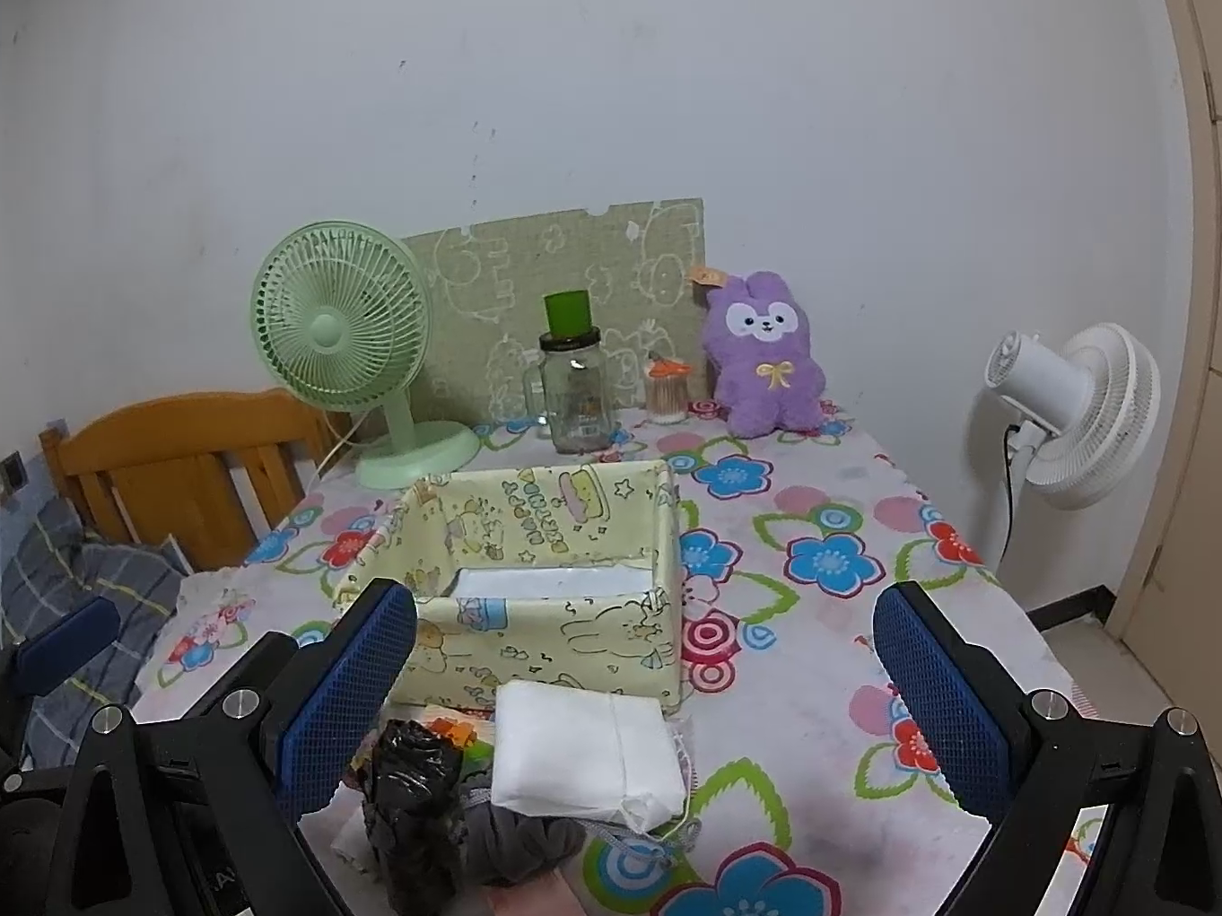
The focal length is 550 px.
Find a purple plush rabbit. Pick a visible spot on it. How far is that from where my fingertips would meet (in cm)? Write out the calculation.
Where the fingertips would meet: pixel (648, 579), depth ~ 12.9 cm
Purple plush rabbit: pixel (755, 333), depth ~ 65.2 cm
Forward = object depth - fingertip depth = 65.2 - 12.9 = 52.3 cm
Right of the fingertips ~ 13.3 cm
Down from the fingertips ~ -15.0 cm
Total distance = sqrt(forward**2 + right**2 + down**2) = sqrt(52.3**2 + 13.3**2 + (-15.0)**2) = 56.0 cm
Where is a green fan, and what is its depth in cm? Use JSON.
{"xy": [341, 292], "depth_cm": 49.1}
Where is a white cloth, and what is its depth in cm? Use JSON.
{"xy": [570, 754], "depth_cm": 22.0}
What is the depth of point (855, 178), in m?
0.680
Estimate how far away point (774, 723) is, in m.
0.282
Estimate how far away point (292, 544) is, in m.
0.507
